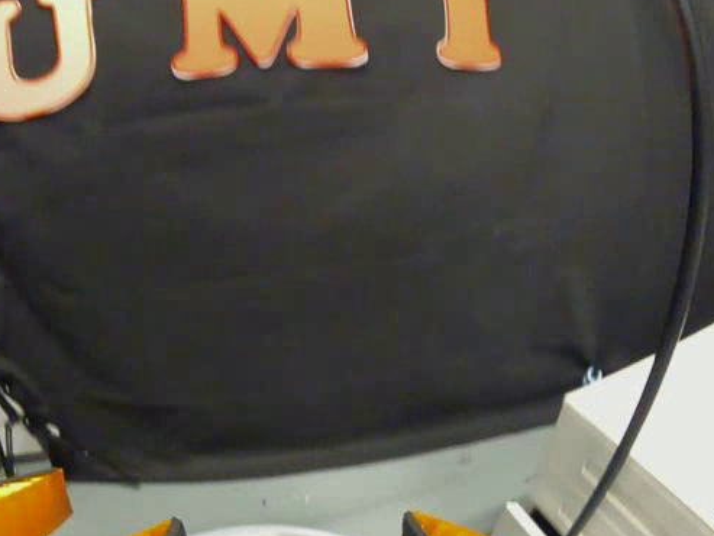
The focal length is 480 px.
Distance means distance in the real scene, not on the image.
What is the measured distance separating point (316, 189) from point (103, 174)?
0.427 m

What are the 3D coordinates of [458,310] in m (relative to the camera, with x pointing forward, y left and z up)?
(1.164, -0.261, -0.119)

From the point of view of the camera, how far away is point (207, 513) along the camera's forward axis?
97.9cm

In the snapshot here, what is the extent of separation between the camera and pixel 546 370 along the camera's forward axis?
1.368m

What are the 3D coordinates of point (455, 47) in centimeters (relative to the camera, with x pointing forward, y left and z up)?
(87.9, -22.5, 53.4)

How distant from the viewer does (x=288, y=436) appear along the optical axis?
3.900ft

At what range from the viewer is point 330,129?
34.98 inches

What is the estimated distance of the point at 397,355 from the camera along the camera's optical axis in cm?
117.9

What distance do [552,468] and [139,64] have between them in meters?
1.134

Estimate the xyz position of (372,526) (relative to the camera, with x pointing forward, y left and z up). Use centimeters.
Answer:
(100.1, -6.4, -72.8)

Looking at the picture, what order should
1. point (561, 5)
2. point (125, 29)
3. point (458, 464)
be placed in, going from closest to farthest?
point (125, 29), point (561, 5), point (458, 464)

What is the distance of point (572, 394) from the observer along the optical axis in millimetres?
715

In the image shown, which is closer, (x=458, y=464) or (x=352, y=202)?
(x=352, y=202)

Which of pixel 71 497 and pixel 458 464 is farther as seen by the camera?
pixel 458 464

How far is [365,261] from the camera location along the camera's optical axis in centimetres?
103.4

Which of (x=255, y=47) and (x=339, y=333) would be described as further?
(x=339, y=333)

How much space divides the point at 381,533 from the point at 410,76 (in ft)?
3.914

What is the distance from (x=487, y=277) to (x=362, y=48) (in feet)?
2.214

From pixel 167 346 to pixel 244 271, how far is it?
0.273 meters

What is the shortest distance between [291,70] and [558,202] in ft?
2.407

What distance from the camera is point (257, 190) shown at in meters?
0.898

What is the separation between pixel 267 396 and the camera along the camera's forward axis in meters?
1.116

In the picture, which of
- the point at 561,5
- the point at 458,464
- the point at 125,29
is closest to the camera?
the point at 125,29
